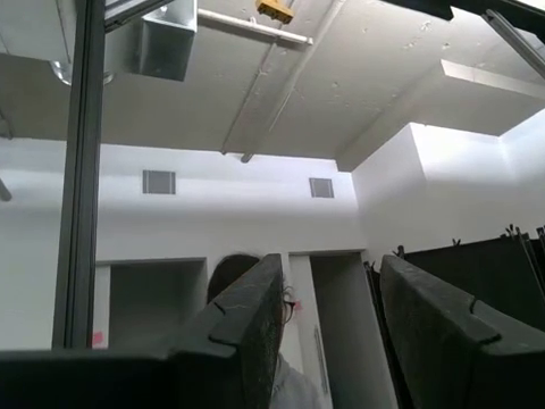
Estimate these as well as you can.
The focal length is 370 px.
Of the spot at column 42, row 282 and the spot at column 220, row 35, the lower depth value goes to the spot at column 220, row 35.
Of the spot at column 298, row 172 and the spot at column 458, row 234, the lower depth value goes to the spot at column 458, row 234.
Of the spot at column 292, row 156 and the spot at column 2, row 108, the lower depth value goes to the spot at column 2, row 108.
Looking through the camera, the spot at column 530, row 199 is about 10 feet away.
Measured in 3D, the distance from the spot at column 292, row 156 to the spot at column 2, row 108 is 8 feet.
